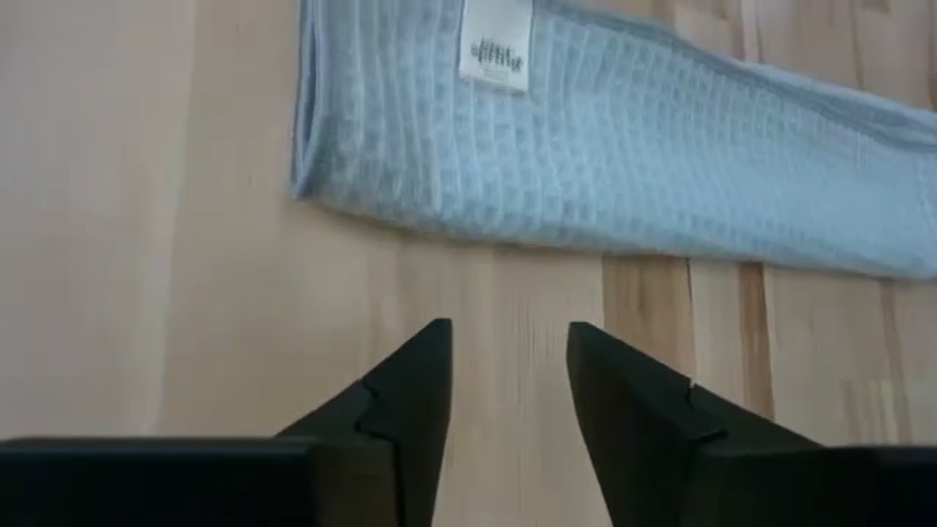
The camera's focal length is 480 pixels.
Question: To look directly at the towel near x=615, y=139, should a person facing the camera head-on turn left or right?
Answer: Left.

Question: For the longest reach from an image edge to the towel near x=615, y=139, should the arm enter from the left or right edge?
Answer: Left.

